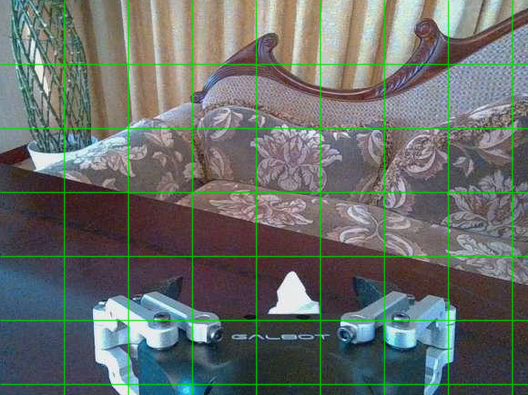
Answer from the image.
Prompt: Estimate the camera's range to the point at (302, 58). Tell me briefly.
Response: That's 188 cm.

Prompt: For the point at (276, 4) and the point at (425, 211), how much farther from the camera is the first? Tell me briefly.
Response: Close to 67 cm.

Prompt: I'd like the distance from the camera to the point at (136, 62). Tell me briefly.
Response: I'd say 215 cm.

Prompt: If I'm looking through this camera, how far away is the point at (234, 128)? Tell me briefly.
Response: Depth: 127 cm.

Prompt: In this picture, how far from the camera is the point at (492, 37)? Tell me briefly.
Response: 119 cm or so.

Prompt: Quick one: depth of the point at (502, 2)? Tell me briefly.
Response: That's 155 cm.

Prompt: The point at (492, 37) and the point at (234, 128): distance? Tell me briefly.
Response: Close to 90 cm.

